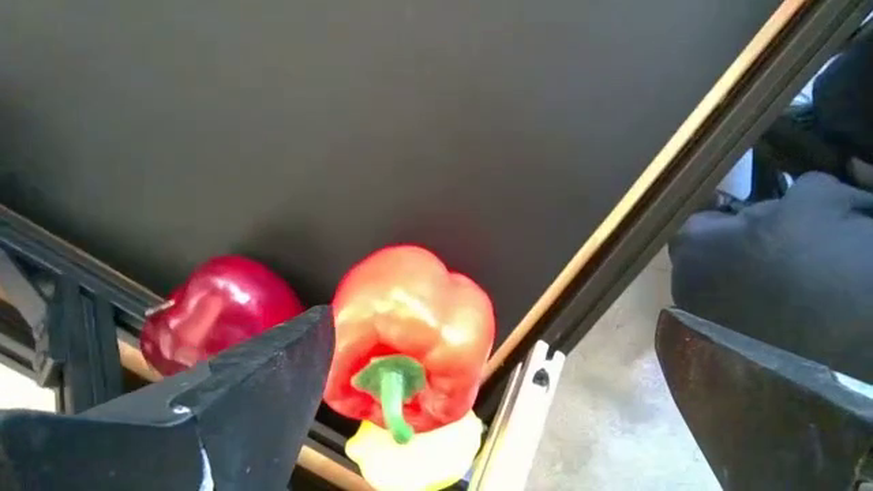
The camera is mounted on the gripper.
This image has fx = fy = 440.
Is the strip of image to the left of the dark red apple narrower than the strip to its right?
yes
From the viewpoint of someone looking back toward the camera, is the dark red apple on their right or left?
right
Sweeping your gaze up the frame from its lower edge, which would you notice first, the lemon or the dark red apple?
the lemon
